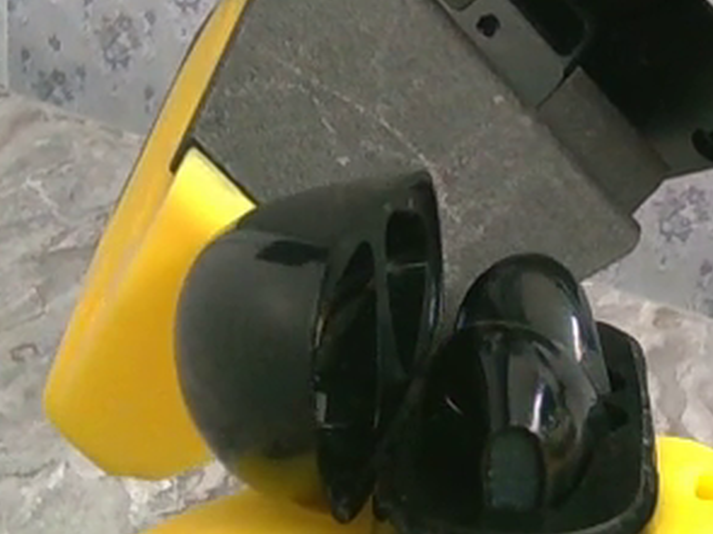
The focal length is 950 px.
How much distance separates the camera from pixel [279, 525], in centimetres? 7.4 cm.
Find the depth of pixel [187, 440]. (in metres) 0.120 m.
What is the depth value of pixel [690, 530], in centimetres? 7.1 cm.
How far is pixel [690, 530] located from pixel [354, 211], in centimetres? 3.5 cm.
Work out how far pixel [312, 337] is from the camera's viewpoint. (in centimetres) 6.3 cm.
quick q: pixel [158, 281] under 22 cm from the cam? Yes.
